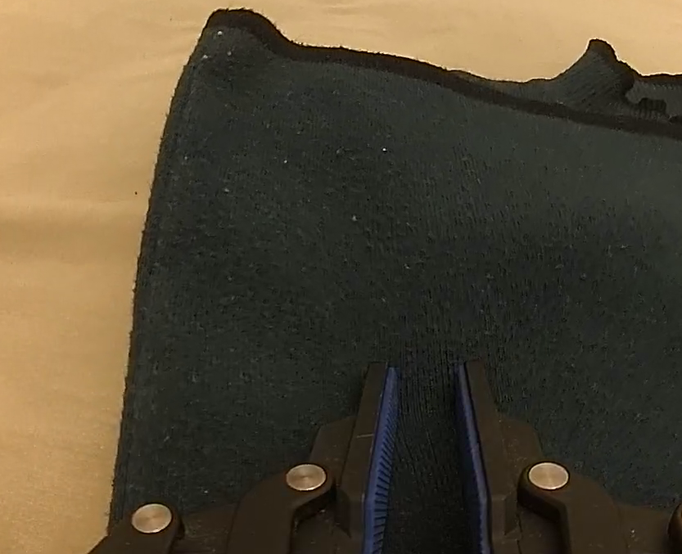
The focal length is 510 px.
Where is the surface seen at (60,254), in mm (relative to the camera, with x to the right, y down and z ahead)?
(-90, -6, 145)

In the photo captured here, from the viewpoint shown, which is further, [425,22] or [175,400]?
[425,22]

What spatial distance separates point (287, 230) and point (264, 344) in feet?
0.112

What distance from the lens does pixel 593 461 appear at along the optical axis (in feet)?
0.362

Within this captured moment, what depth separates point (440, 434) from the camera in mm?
111

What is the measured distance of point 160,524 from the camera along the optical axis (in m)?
0.069

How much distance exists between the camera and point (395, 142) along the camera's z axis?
0.533 ft

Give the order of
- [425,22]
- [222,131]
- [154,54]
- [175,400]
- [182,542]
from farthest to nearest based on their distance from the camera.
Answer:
1. [425,22]
2. [154,54]
3. [222,131]
4. [175,400]
5. [182,542]

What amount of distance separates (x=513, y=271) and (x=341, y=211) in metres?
0.052

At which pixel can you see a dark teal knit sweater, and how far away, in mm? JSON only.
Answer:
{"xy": [521, 249], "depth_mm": 146}

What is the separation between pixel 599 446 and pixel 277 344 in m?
0.085

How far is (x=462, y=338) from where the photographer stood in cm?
12.7

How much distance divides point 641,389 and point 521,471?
0.071m

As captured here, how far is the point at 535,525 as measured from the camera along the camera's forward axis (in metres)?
0.068

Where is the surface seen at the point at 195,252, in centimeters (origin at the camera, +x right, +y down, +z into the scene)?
(-3.8, -0.6, 12.9)

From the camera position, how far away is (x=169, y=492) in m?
0.095

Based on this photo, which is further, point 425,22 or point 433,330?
point 425,22

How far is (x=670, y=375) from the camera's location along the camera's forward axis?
0.417 ft
